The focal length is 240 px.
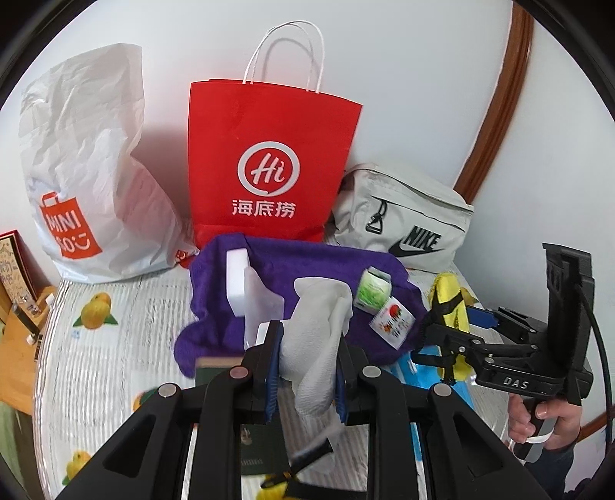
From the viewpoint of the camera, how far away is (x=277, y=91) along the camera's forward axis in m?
0.23

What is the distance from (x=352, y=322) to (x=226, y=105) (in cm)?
35.0

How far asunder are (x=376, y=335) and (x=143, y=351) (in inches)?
13.16

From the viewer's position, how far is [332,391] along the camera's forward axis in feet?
0.28

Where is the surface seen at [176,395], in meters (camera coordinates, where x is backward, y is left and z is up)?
(-0.060, 0.041, -0.041)

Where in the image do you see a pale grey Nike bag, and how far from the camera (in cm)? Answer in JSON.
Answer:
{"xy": [404, 220], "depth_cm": 41.3}

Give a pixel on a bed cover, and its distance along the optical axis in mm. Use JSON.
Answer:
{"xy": [115, 346], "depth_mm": 228}

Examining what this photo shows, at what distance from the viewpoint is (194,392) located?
0.223ft

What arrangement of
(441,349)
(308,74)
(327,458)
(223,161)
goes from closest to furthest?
(441,349), (327,458), (223,161), (308,74)

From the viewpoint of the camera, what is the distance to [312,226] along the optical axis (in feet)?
1.29

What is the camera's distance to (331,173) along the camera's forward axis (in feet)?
1.08

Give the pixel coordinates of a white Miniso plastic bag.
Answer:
(87,180)

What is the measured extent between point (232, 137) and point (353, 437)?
0.41 metres

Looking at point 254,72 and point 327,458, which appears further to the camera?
point 254,72

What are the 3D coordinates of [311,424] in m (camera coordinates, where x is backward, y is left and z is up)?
(-0.236, -0.010, -0.187)

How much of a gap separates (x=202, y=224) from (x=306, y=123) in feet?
0.73

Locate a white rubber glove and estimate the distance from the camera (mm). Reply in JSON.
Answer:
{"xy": [319, 338], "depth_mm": 101}

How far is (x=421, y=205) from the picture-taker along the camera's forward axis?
413mm

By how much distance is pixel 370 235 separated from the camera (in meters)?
0.43

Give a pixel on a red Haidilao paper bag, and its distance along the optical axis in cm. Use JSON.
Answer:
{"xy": [268, 162], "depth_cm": 29.5}

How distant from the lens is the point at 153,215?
0.889ft

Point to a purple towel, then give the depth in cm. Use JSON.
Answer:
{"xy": [307, 262], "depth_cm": 41.2}

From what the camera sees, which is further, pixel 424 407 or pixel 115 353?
pixel 115 353
